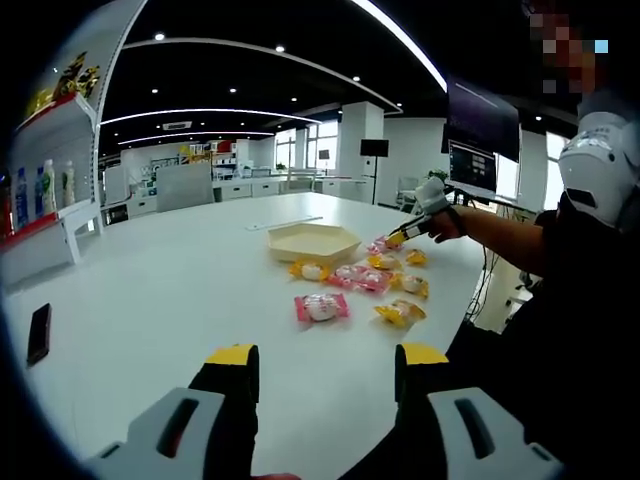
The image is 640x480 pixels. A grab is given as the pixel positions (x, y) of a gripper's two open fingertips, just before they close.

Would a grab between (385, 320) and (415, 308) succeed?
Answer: No

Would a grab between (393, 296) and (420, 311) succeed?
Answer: No

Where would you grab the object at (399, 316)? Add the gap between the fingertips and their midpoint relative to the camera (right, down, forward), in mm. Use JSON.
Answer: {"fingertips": [[382, 303], [420, 325]], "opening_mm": 68, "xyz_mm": [103, 96, 267]}

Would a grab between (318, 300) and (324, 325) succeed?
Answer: Yes

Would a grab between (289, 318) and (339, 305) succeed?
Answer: No

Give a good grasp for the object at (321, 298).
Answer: [[290, 315], [351, 307]]

